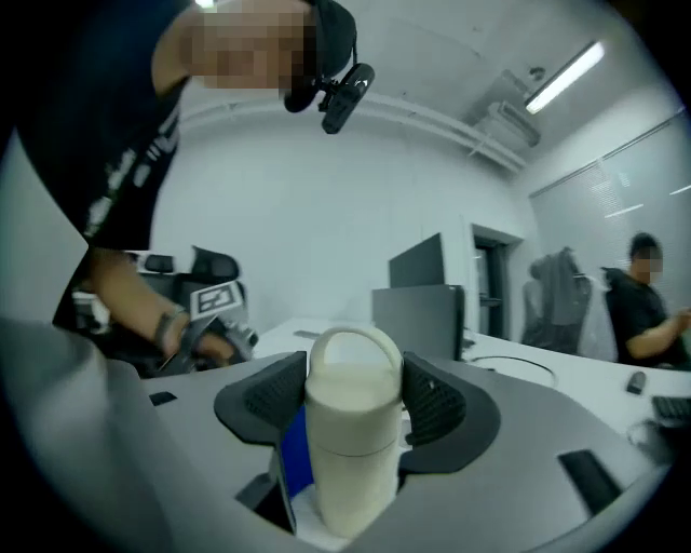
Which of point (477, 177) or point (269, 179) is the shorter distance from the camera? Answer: point (269, 179)
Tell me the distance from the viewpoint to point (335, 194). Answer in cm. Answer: 135 centimeters
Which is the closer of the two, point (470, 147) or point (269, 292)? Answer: point (269, 292)
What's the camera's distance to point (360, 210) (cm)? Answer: 136 centimeters
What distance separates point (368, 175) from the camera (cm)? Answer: 138 centimeters
